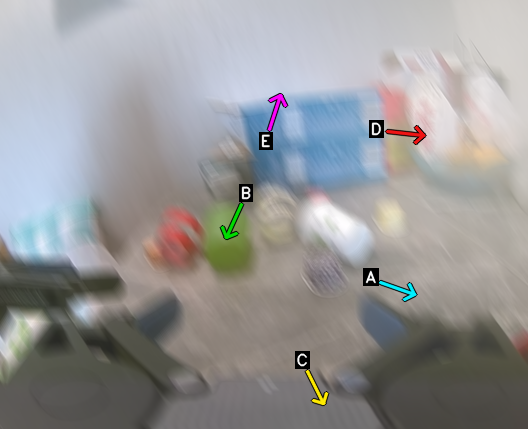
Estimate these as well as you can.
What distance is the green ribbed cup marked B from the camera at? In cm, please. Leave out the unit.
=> 36.6
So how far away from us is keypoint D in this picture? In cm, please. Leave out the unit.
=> 47.0
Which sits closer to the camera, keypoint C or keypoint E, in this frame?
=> keypoint C
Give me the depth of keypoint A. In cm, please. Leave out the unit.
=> 26.2
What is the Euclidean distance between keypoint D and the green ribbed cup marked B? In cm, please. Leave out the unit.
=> 41.1
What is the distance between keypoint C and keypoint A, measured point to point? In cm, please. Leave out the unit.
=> 26.5
